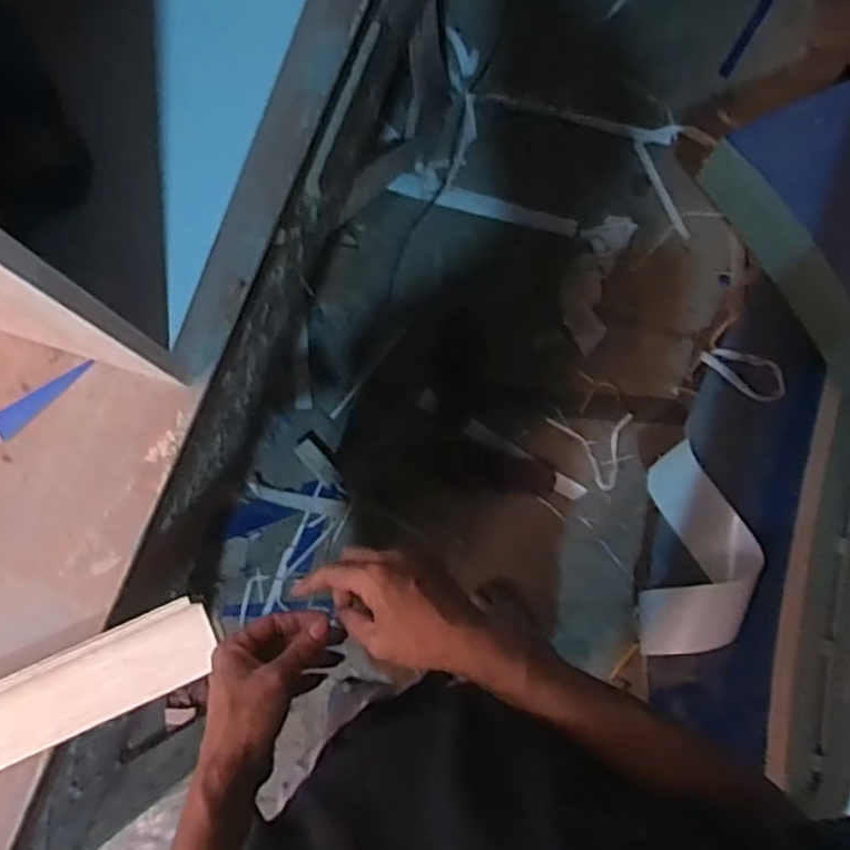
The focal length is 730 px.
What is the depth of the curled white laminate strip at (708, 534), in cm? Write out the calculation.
Endpoints: (686, 438), (671, 655)
Physical span ~ 39.6 cm
Span in the image = sqrt((686 - 671)**2 + (655 - 438)**2) = 218 px
Depth = focal length * physical span / span in the image = 730 * 39.6 / 218 = 132.6 cm
